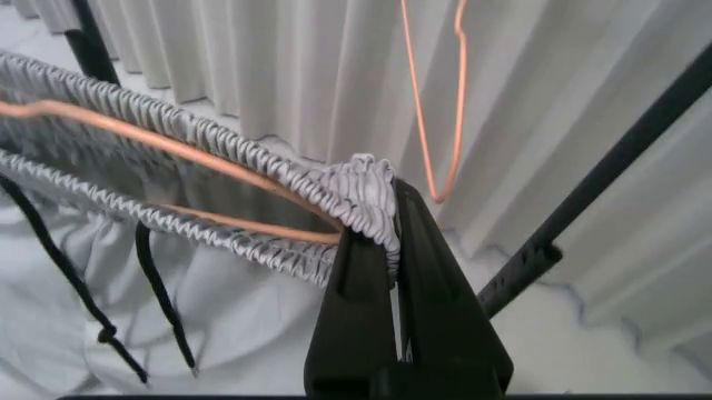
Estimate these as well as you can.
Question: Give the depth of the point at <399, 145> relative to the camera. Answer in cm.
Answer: It's 121.3 cm away.

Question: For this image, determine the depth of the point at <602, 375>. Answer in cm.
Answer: Looks like 111.1 cm.

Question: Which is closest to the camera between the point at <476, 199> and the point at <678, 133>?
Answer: The point at <678, 133> is closer.

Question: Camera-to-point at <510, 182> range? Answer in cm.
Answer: It's about 105.5 cm away.

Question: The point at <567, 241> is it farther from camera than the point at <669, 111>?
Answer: Yes.

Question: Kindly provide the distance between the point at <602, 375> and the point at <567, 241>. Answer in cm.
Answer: Straight line: 43.9 cm.

